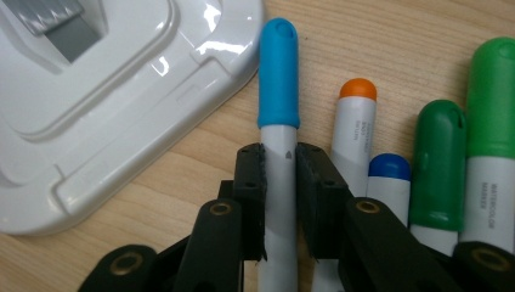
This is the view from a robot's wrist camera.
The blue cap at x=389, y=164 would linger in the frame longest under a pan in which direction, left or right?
right
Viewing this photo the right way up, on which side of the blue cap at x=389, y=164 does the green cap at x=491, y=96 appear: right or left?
right
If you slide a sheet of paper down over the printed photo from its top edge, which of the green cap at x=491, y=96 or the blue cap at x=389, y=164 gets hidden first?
the green cap
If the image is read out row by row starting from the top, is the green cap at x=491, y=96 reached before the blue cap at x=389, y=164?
yes
